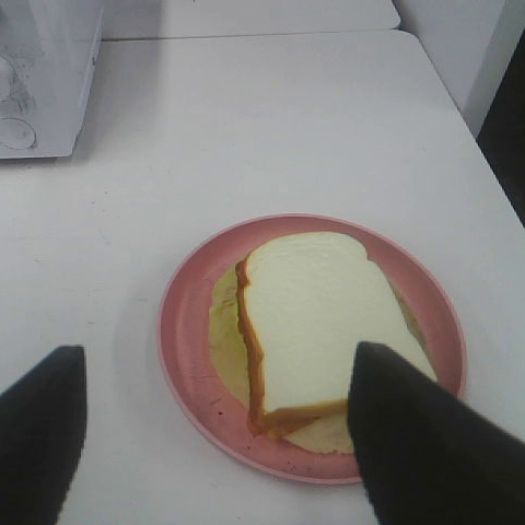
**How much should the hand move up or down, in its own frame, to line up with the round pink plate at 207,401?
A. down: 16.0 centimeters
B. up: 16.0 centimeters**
A

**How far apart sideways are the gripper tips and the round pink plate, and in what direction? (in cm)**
left: 0.3 centimeters

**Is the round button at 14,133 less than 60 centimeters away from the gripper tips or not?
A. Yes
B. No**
A

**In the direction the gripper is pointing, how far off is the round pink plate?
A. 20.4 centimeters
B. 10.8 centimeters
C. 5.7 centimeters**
A

